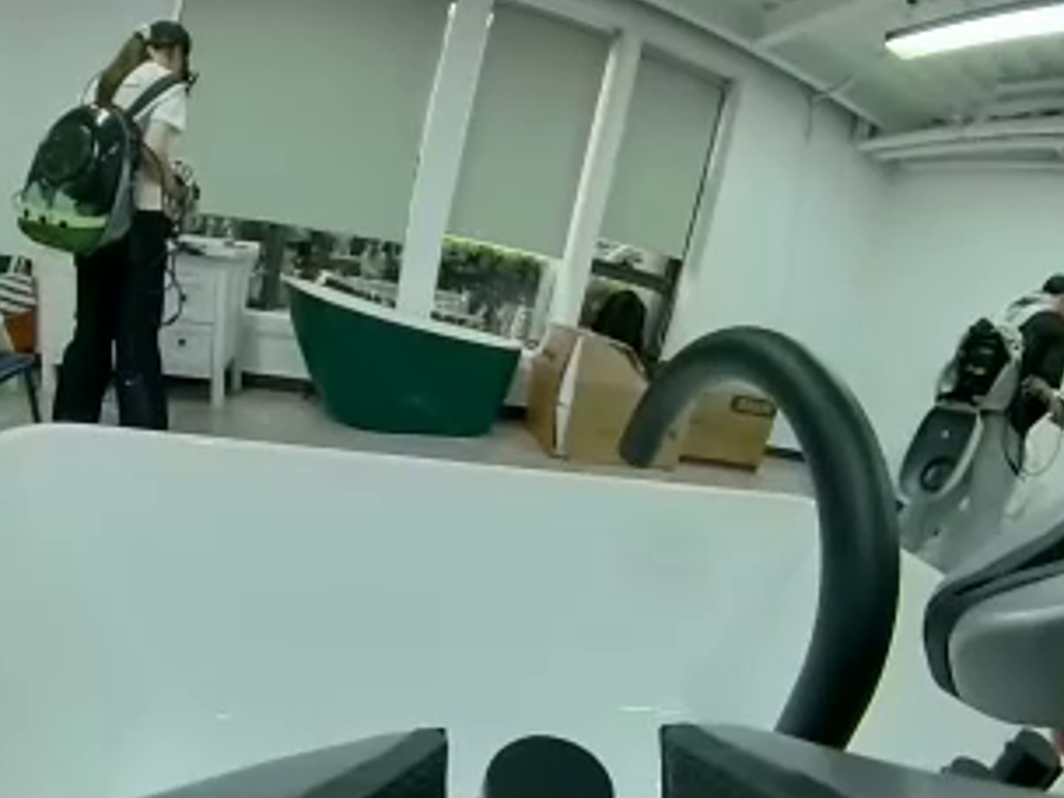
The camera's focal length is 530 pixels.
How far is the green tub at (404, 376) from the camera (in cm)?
254.1
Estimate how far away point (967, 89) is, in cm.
236.0
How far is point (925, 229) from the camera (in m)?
3.170
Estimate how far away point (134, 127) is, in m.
1.191
